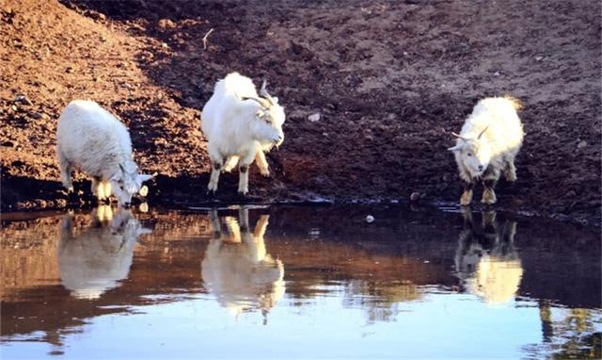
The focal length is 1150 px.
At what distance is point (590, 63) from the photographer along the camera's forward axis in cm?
1966

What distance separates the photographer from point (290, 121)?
57.6ft

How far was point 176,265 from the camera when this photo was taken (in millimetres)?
10461

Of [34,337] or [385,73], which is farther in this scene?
[385,73]

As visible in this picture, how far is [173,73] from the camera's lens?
1991 cm

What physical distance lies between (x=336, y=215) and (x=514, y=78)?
7.12 m

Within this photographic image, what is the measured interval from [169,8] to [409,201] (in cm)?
1069

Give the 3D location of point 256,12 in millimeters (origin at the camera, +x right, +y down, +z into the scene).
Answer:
(-941, -3516, 24109)

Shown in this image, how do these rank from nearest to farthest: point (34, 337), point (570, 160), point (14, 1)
point (34, 337)
point (570, 160)
point (14, 1)

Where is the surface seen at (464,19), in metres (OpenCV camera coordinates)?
(3.24, -3.18, 22.70)

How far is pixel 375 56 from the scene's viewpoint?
21.3 m

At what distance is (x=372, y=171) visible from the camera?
1562cm

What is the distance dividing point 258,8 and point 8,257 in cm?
1463

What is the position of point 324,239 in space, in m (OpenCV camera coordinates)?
(0.24, 0.63, 12.03)

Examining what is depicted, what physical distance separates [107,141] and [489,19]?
35.3 feet

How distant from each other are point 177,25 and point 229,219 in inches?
416

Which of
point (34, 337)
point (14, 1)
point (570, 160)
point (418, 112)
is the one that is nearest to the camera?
point (34, 337)

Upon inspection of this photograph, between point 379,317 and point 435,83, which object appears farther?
point 435,83

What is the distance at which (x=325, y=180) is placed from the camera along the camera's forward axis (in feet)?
50.3

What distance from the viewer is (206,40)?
22.1m

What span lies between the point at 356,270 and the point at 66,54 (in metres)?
11.2

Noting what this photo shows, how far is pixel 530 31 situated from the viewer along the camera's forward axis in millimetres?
21750

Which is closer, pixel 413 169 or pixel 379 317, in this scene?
pixel 379 317
